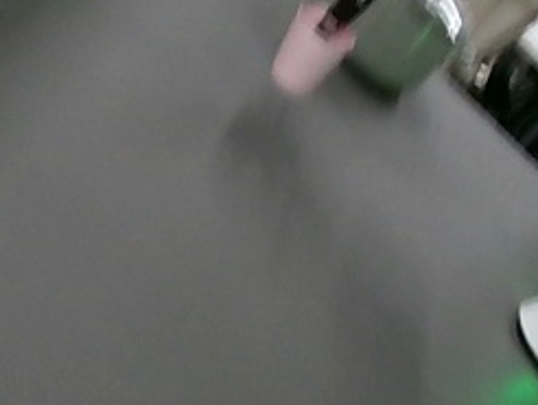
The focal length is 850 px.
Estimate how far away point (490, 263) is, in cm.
124.6
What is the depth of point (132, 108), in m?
0.874
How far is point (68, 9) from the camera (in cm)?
90.8
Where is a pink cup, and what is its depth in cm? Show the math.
Location: (309, 55)
Edges: (286, 32), (328, 70)
Size in pixels = √((328 - 286)² + (70 - 32)²) = 57 px
Actual size ≈ 7.3 cm
Distance from the camera = focal length · actual size / size in pixels = 850 · 7.3 / 57 = 108.9 cm
